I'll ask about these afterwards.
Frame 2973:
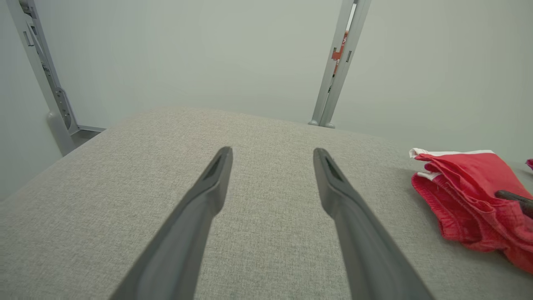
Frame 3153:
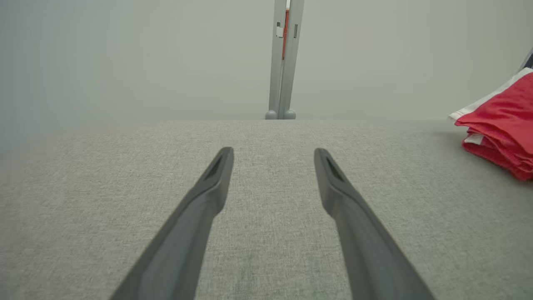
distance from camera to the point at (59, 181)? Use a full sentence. By my estimate, the point at (59, 181) is 21.3 cm from the camera.
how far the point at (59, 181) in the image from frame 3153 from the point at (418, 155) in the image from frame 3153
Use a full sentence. The vector from the point at (59, 181) in the image from frame 3153 to the point at (418, 155) in the image from frame 3153 has a length of 44.2 cm.
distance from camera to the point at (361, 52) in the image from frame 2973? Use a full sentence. By my estimate, the point at (361, 52) in the image from frame 2973 is 64.3 cm from the camera.
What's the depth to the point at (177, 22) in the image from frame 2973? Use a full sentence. The point at (177, 22) in the image from frame 2973 appears at a camera distance of 62.4 cm.
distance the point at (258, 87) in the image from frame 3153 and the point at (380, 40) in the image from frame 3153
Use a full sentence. Going straight from the point at (258, 87) in the image from frame 3153 to the point at (380, 40) in the image from frame 3153 covers 39.2 cm.
